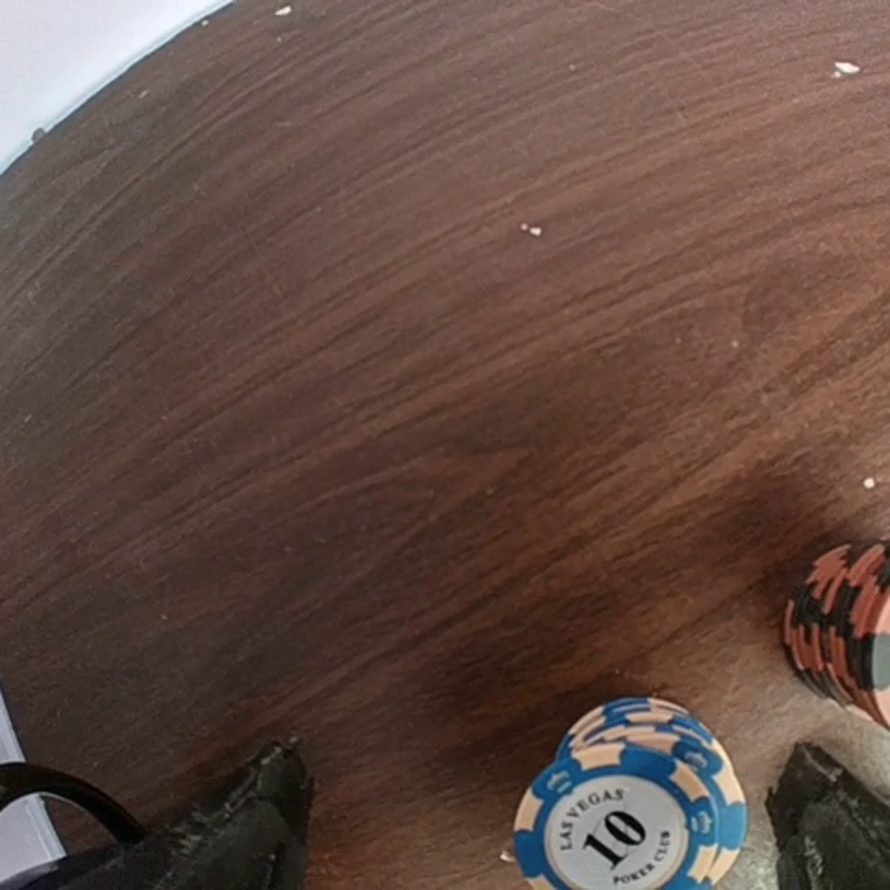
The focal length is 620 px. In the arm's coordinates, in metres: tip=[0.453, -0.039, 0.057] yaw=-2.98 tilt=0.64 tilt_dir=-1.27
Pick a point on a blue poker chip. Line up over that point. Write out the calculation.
Blue poker chip: at (618, 814)
Where the gripper would land: (550, 761)
Offset right in the image ≈ 0.014 m
Offset up in the image ≈ -0.010 m
Image right, in the arm's axes = (cos(yaw), sin(yaw)) = (cos(-2.98), sin(-2.98)) = (-0.987, -0.161)
Image up, in the arm's axes = (-sin(yaw), cos(yaw)) = (0.161, -0.987)
Move = offset right × image right + offset up × image up = 0.014 × (-0.987, -0.161) + (-0.010) × (0.161, -0.987) = (-0.015, 0.008) m
Goal = tip + move = (0.453, -0.039) + (-0.015, 0.008) = (0.438, -0.031) m
Length of the move = √((-0.015)² + 0.008²) = 0.017 m
Lined up before the move (within 0.02 m)? 0.017 < 0.02, so yes
